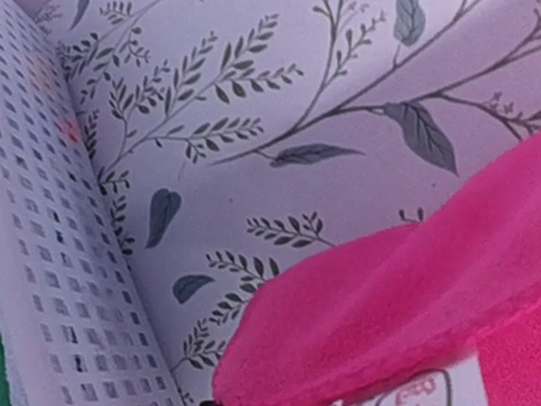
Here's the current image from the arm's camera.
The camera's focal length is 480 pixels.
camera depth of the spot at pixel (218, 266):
21 cm.
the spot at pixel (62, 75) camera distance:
27 cm.
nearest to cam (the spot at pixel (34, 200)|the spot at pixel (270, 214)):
The spot at pixel (34, 200).
